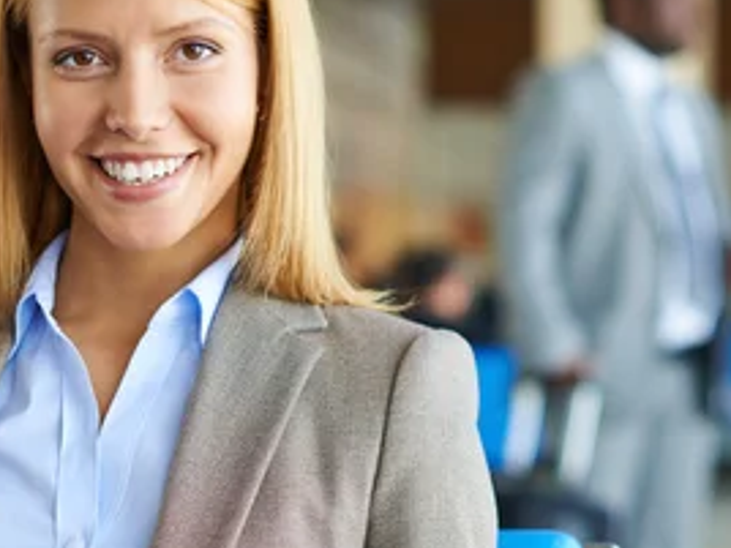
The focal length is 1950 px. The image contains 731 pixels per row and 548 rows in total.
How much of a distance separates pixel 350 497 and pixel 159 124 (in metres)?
0.30

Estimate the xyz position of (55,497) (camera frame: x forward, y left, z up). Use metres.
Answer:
(1.41, 0.22, -0.16)

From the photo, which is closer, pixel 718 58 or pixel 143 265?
pixel 143 265

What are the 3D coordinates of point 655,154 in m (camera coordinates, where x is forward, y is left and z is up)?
(4.20, -0.63, 0.26)

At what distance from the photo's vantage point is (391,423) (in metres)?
1.36

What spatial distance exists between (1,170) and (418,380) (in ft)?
1.33

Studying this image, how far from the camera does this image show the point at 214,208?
4.95 ft

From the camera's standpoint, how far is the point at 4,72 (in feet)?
4.98

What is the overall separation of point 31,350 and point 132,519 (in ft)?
0.62

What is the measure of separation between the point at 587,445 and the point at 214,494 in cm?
293

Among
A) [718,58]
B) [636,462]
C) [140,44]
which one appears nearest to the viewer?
[140,44]

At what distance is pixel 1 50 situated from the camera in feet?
4.94

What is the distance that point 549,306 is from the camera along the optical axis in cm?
407

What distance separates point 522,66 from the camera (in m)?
18.5

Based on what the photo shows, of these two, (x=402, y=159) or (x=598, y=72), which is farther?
(x=402, y=159)

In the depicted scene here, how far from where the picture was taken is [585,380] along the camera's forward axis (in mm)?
4018

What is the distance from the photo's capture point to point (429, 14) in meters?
19.0

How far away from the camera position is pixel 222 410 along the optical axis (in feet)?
4.58

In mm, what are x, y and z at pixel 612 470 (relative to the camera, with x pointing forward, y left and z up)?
(4127, -525, -417)

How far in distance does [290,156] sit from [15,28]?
236mm

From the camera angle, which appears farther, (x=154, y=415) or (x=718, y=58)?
(x=718, y=58)

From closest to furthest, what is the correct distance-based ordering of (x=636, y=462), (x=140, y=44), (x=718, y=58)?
(x=140, y=44) → (x=636, y=462) → (x=718, y=58)

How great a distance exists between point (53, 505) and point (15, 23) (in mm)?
369
